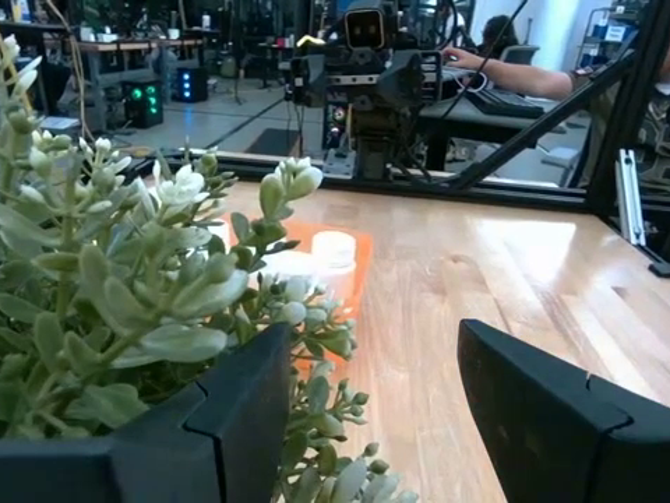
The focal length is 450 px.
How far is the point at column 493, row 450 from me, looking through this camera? approx. 8.9 centimetres
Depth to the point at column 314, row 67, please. approx. 52.4 centimetres
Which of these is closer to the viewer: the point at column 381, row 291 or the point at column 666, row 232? the point at column 381, row 291
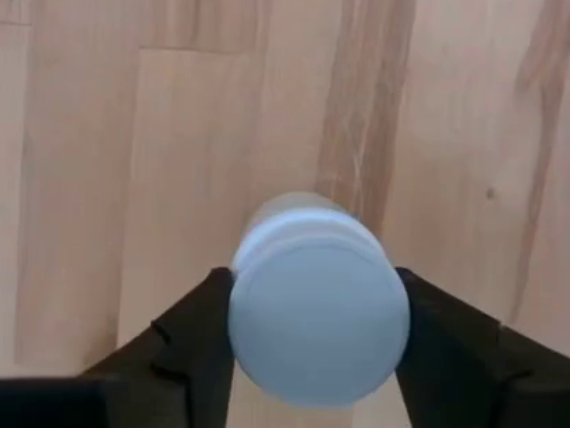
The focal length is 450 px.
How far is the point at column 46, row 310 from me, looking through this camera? approx. 18.1 centimetres
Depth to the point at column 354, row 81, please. approx. 15.3 centimetres
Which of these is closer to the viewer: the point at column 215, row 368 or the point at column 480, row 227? the point at column 215, row 368
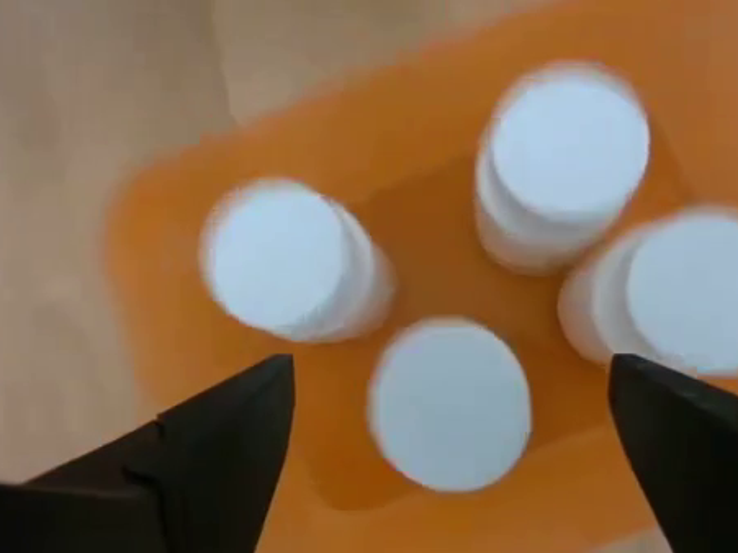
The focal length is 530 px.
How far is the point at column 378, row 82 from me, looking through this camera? approx. 21.3 centimetres
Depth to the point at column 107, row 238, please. approx. 22.3 centimetres
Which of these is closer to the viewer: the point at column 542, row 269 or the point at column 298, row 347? the point at column 542, row 269
